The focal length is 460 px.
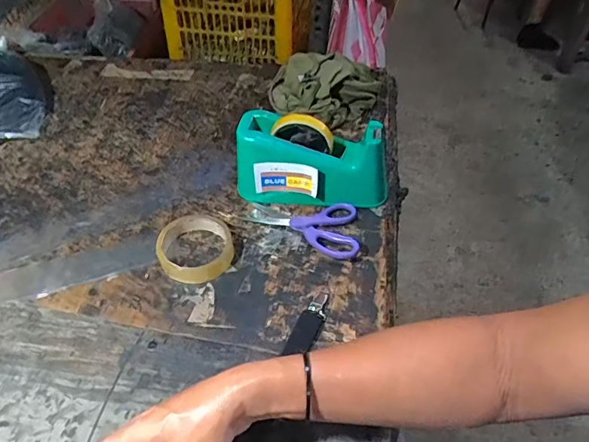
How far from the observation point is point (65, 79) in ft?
2.718

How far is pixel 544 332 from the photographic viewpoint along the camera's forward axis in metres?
0.319

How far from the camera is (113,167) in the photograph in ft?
2.241

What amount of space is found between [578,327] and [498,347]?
0.198 feet

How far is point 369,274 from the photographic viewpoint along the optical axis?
548mm

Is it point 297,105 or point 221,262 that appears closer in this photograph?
point 221,262

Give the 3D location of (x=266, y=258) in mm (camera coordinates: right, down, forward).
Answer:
(-35, 46, 571)

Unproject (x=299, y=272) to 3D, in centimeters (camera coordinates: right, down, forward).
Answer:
(0.6, 6.2, 55.6)

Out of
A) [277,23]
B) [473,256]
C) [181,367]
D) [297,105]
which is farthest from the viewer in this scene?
[473,256]

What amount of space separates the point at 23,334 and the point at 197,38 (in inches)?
26.71

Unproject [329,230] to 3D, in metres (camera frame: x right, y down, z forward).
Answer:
(0.045, 0.012, 0.583)

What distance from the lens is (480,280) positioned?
146.7 cm

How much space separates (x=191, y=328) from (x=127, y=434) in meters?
0.164

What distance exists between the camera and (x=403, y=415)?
1.184ft

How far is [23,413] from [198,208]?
0.992ft

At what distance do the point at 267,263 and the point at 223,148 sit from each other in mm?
229

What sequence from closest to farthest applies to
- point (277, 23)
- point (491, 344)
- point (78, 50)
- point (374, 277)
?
point (491, 344) < point (374, 277) < point (277, 23) < point (78, 50)

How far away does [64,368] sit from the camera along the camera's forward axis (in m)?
0.482

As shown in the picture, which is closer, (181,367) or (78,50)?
(181,367)

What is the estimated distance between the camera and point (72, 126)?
753 mm

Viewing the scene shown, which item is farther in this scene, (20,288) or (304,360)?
(20,288)

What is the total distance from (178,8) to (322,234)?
61.0 centimetres

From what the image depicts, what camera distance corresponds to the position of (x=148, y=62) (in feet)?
2.800
